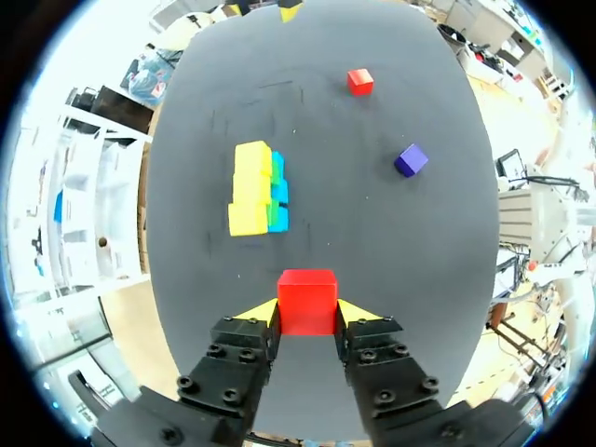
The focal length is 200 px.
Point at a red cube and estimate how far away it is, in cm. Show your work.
Pixel: (306, 291)
Endpoints: (277, 302), (337, 302)
Apparent size = 337 − 277 = 60 px
True size ≈ 3.4 cm
Distance from the camera = focal length × true size / apparent size = 200 × 3.4 / 60 = 11.3 cm
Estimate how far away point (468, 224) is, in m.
0.225
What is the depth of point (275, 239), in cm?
27.1
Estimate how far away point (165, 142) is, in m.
0.304
